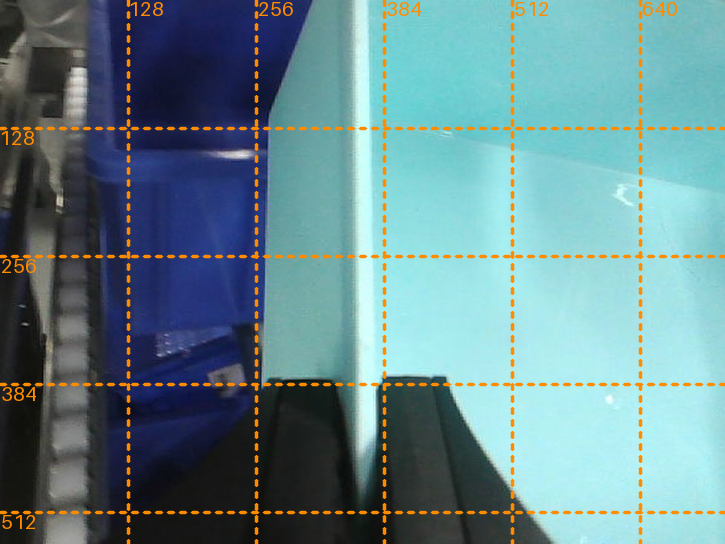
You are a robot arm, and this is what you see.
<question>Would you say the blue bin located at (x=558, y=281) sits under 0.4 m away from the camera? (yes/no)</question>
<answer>yes</answer>
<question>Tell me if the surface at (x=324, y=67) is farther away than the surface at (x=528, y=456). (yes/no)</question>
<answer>no</answer>
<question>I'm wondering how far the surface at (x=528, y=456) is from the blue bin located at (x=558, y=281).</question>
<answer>~0.073 m</answer>
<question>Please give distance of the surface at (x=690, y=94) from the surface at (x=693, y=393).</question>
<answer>~0.132 m</answer>
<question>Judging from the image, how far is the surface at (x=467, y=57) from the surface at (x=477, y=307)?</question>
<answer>~0.094 m</answer>
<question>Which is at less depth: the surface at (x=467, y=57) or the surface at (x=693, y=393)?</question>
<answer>the surface at (x=467, y=57)</answer>
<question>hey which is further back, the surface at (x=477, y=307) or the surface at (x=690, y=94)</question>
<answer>the surface at (x=690, y=94)</answer>
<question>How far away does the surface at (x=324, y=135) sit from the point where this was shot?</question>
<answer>~0.148 m</answer>
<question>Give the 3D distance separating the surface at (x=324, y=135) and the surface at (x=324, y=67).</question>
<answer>~0.023 m</answer>
